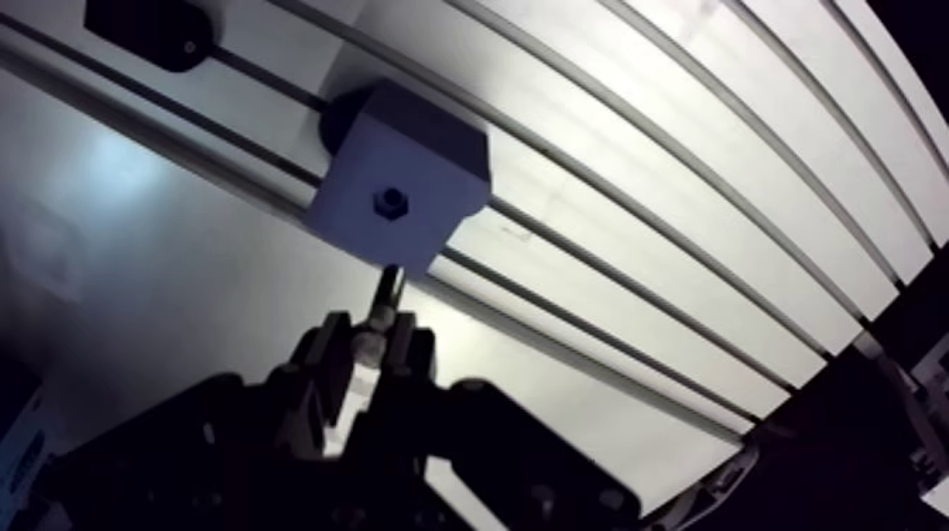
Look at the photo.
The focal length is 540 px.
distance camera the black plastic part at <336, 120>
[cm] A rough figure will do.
Depth: 31 cm.
